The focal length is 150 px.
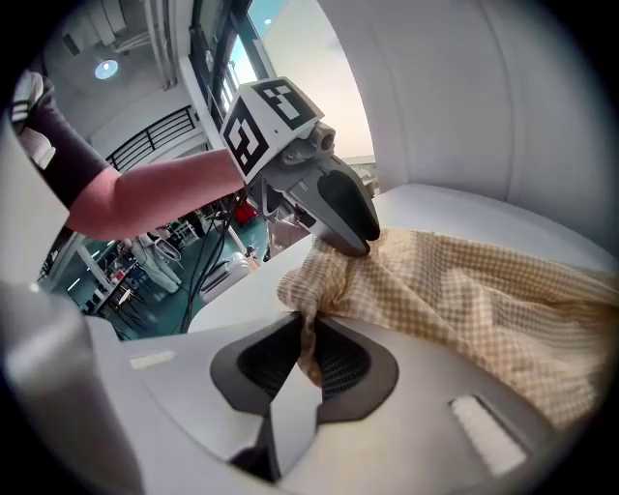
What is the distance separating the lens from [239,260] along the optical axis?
738 mm

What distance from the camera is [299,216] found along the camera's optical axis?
0.145 metres

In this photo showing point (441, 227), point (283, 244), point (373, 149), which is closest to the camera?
point (441, 227)

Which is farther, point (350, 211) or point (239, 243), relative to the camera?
point (239, 243)

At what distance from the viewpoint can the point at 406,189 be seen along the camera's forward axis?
32.2 cm

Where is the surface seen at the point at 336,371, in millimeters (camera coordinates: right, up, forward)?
(17, -83, 75)

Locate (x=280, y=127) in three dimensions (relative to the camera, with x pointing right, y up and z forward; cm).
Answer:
(-2.2, 8.6, 9.1)

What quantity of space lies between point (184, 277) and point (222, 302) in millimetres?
3049

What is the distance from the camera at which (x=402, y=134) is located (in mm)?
285

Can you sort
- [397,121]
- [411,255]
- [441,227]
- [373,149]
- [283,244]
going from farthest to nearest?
[283,244] > [373,149] > [397,121] > [441,227] > [411,255]

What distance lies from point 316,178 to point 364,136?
2.489 feet

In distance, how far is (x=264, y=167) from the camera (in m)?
0.115

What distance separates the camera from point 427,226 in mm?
195

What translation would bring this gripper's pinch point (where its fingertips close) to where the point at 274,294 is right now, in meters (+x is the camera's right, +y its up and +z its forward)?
(-0.042, -0.019, 0.090)

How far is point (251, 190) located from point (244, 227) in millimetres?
3076

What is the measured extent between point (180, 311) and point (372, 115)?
2.677 meters

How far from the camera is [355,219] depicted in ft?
0.563

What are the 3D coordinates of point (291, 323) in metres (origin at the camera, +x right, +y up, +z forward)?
(-0.012, -0.053, 0.089)

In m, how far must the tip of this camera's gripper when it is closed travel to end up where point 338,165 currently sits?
0.158

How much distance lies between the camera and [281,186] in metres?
0.121

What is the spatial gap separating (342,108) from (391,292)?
3.065 ft

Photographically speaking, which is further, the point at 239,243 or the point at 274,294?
the point at 239,243

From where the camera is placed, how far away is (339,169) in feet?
0.513

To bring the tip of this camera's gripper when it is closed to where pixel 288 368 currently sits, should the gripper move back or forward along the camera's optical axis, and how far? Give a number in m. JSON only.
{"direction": "back", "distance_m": 0.021}

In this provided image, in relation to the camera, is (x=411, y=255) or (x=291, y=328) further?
(x=411, y=255)

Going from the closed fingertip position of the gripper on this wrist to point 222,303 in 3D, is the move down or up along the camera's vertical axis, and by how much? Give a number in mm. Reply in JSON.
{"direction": "down", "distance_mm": 49}

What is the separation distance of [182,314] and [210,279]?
1650mm
